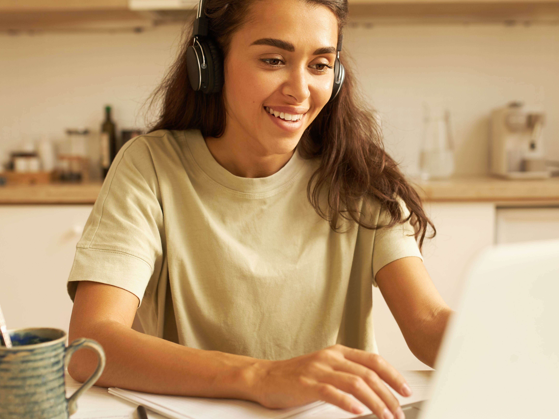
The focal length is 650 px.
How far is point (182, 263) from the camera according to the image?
1.18 m

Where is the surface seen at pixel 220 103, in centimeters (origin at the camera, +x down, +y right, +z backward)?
(-21, -12, -129)

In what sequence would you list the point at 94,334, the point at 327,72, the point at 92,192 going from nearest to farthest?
the point at 94,334 → the point at 327,72 → the point at 92,192

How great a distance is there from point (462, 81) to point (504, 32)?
27 centimetres

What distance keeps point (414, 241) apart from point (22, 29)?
7.53 feet

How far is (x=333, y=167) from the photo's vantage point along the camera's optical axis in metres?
1.24

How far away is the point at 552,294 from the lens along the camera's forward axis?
42cm

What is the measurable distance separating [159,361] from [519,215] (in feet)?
5.84

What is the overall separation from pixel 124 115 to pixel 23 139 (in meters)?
0.46

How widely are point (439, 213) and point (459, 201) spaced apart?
3.1 inches

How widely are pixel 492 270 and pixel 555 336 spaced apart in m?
0.09

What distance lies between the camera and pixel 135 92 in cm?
285

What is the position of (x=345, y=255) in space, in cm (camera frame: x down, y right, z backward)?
(9, 12, -121)

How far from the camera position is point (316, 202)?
1229 millimetres

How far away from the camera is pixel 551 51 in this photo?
2.79 metres

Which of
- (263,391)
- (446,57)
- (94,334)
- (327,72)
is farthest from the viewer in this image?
(446,57)

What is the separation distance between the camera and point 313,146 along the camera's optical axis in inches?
51.8

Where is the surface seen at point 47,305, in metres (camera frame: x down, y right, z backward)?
(0.34, -0.82, -2.29)

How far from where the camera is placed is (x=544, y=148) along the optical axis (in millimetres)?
2576

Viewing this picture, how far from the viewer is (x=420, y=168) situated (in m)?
2.71

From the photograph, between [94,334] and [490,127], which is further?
[490,127]

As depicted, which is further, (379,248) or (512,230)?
(512,230)

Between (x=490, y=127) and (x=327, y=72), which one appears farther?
(x=490, y=127)
